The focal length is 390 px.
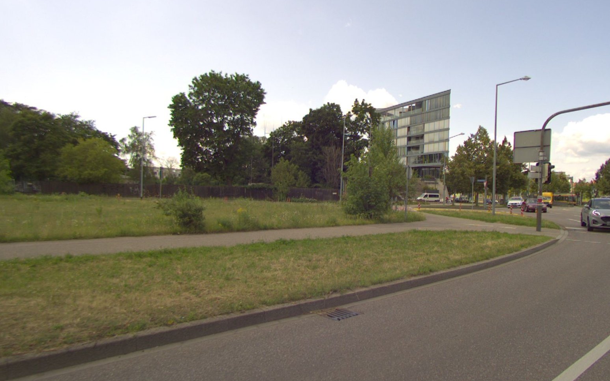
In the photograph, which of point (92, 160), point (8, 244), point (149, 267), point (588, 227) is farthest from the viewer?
point (92, 160)

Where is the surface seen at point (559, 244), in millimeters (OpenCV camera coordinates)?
(8592, 1748, 12821)

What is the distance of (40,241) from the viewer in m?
9.94

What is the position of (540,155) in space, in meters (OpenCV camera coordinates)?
(11.00, -1.56, 17.86)

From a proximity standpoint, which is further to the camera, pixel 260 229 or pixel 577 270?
pixel 260 229

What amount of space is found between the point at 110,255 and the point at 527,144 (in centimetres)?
1851

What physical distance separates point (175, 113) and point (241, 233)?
52242 millimetres

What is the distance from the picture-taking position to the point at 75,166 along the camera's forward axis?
57779 mm

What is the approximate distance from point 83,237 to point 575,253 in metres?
13.4

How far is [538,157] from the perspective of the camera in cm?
1826

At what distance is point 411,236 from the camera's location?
1322 centimetres

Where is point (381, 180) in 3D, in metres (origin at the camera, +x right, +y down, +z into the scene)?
(3.88, -0.50, 19.69)

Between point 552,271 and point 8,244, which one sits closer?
point 552,271

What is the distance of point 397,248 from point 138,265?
6312mm

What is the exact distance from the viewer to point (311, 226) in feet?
50.8

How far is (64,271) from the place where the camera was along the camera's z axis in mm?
6884

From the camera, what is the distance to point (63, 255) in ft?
26.2

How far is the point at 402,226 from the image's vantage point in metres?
17.0

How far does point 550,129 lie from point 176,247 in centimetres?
1737

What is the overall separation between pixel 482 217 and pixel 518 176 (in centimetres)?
4998

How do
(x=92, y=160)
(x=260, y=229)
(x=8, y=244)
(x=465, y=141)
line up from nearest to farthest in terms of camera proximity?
(x=8, y=244)
(x=260, y=229)
(x=92, y=160)
(x=465, y=141)

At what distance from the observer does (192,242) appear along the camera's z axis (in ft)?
34.7

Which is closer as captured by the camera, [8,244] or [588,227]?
[8,244]
